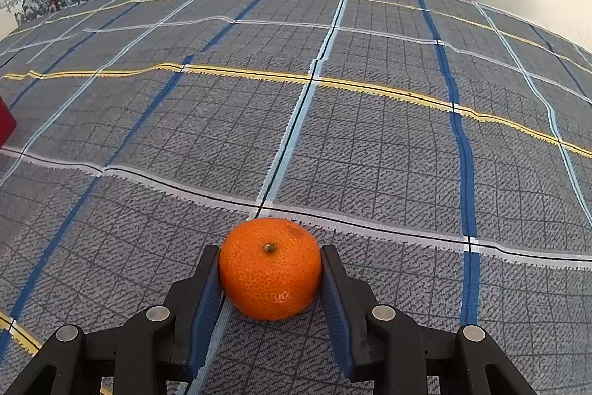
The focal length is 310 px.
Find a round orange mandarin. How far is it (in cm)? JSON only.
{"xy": [270, 268], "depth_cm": 10.0}
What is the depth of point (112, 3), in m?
0.445
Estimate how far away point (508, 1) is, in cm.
40.7
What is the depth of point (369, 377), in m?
0.064
